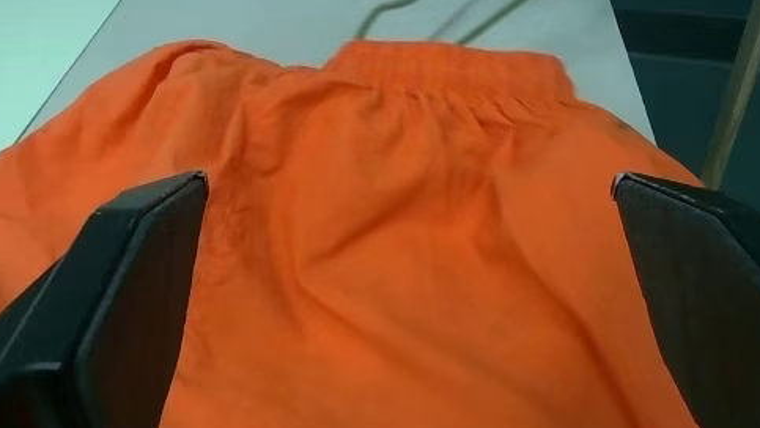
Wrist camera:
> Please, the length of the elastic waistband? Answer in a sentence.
It comes to about 4.9 inches.
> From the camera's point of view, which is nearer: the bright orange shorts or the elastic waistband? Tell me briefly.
The bright orange shorts.
